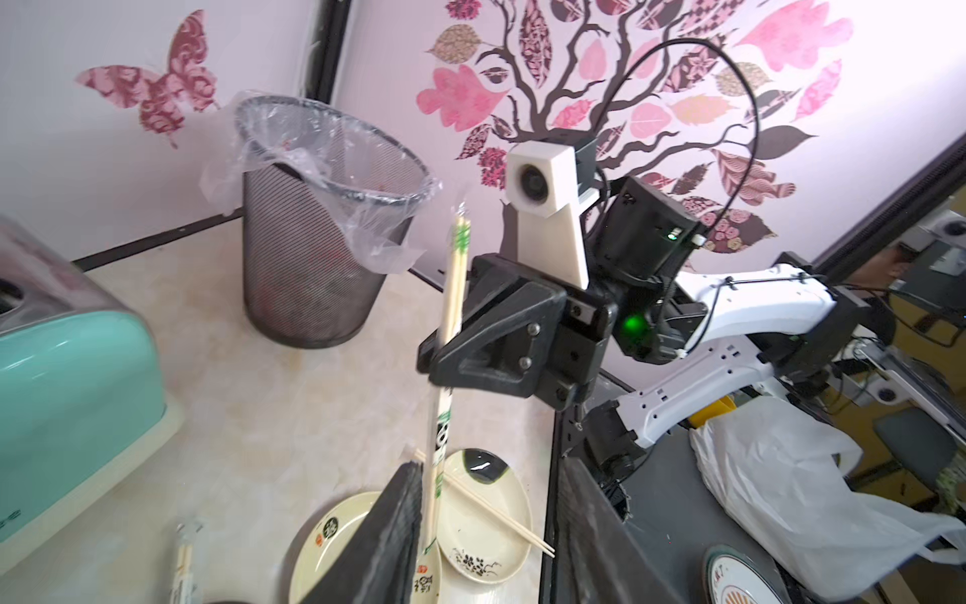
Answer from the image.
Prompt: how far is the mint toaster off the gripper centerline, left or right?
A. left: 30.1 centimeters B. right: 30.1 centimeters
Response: A.

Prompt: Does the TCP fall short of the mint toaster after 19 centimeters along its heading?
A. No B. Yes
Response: A.

